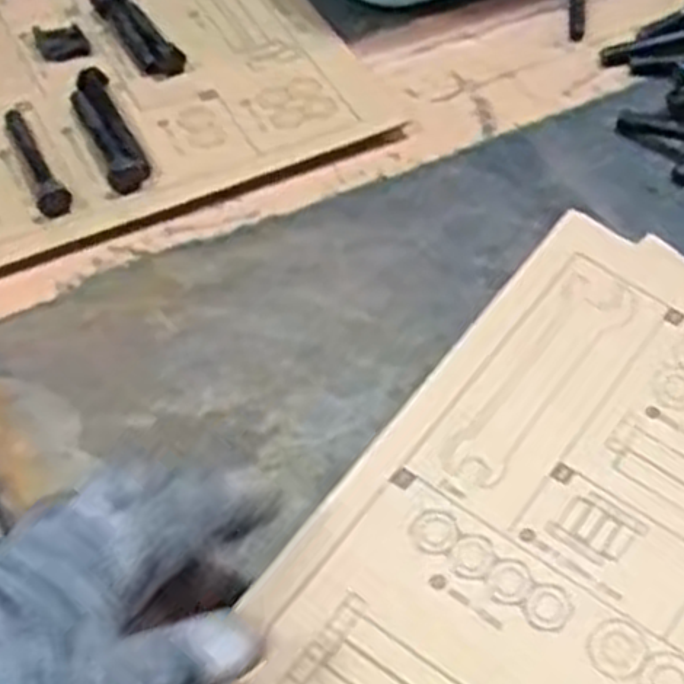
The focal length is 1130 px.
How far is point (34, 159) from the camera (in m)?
0.524
